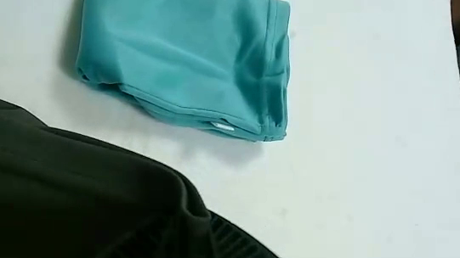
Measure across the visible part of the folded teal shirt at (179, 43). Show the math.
Real size ≈ 15.6 cm
Opposite edges: (81, 21), (289, 69)
Size in pixels = √((289 - 81)² + (69 - 21)²) = 213 px
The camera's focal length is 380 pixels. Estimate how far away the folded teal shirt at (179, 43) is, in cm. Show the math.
Distance from the camera = focal length × real size / size in pixels = 380 × 15.6 / 213 = 27.8 cm
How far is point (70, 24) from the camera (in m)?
0.28
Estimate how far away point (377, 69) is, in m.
0.41
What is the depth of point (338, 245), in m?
0.33
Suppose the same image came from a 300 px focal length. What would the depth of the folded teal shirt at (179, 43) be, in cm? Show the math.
Distance from the camera = focal length × real size / size in pixels = 300 × 15.6 / 213 = 22.0 cm
